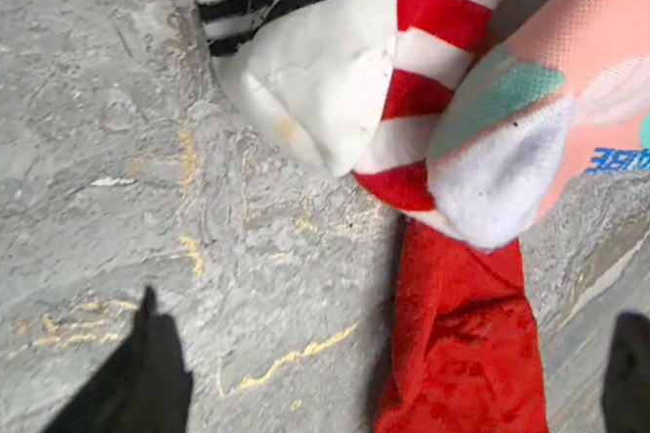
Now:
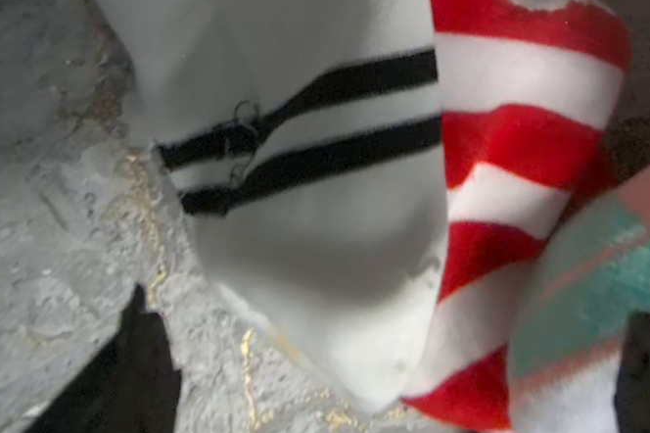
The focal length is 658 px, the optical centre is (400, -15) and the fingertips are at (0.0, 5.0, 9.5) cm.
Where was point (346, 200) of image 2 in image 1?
[337, 14]
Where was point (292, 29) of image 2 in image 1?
out of view
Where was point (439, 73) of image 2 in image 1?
out of view
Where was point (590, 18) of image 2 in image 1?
out of view
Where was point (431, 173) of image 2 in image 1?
[388, 4]
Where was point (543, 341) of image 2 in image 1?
[450, 137]
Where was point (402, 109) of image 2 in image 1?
out of view
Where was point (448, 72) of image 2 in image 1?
out of view
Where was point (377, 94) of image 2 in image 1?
out of view
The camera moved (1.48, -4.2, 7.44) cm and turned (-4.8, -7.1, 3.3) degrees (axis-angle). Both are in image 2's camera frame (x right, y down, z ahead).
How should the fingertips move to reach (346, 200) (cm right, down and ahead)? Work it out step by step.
Match in image 1: (337, 14)
Lens distortion: small
Corrected for the turn = (337, 14) rotated by (4.8, 7.1, -3.3) degrees = (419, -40)
Disparity in y = -40 - 200 = -240 px
Pixels from centre = -40 - (-15) = -25 px
Depth = (focal length * move down - pixels from centre * move ahead) / disparity = (658 * (-4.2) - (-25) * 7.44) / (-240) = (-2763.6 - (-186)) / (-240) = -2577.6 / (-240) = 10.7 cm
Right of the camera: about -0.9 cm
Down from the camera: about 3.3 cm
Offset = (right, down, depth) - fingertips = (-0.9, 3.3, 10.7) - (0.0, 5.0, 9.5) = (-0.9, -1.7, 1.2) cm
Is that point where the fingertips would close? no
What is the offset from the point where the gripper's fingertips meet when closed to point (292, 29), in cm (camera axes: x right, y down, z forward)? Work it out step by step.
Match in image 1: out of view, so can't triangulate
Depth: about 12.4 cm
Right of the camera = (x - centre x) * depth / focal length = (292 - 400) * 12.4 / 658 = -2.0 cm
Down from the camera = (y - centre y) * depth / focal length = (29 - (-15)) * 12.4 / 658 = 0.8 cm
Offset = (right, down, depth) - fingertips = (-2.0, 0.8, 12.4) - (0.0, 5.0, 9.5) = (-2.0, -4.2, 2.9) cm
Is that point where the fingertips would close? no
